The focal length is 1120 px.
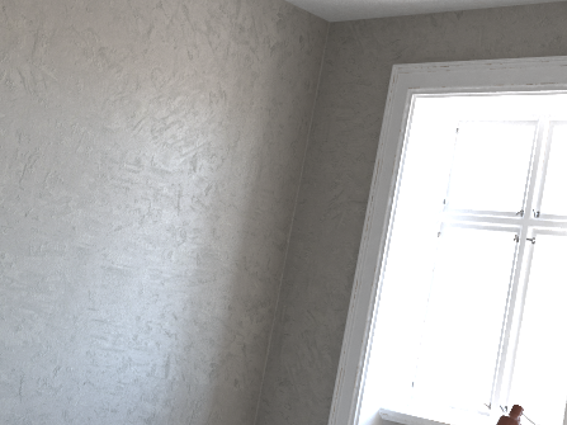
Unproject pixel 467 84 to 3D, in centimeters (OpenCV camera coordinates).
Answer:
(107, -74, 647)

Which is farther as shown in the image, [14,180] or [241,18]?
[241,18]

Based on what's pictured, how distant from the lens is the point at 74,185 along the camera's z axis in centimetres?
617

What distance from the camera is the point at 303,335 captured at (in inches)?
277

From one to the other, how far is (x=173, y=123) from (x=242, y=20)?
0.83m

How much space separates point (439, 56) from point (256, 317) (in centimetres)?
199

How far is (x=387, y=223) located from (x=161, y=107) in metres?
1.49

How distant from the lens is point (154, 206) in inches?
258

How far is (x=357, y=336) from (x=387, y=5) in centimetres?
202

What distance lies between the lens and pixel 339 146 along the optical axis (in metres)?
7.15

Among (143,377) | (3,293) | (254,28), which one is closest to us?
(3,293)

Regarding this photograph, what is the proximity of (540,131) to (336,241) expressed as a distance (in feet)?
4.68

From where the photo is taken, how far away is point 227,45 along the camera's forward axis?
686 centimetres

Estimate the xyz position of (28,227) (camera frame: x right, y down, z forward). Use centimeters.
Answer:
(-134, 8, 599)

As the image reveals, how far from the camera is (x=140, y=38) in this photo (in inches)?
253

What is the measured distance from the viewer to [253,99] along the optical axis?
7021 millimetres

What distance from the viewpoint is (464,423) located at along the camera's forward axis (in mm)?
6469

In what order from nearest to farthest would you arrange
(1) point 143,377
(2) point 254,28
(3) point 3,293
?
(3) point 3,293
(1) point 143,377
(2) point 254,28

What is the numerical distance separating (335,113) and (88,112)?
1739 mm

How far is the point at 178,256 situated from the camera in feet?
21.9

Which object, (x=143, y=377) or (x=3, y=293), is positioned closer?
(x=3, y=293)

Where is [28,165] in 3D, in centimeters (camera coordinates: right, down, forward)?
(-133, -25, 597)

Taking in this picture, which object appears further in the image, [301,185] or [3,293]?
[301,185]
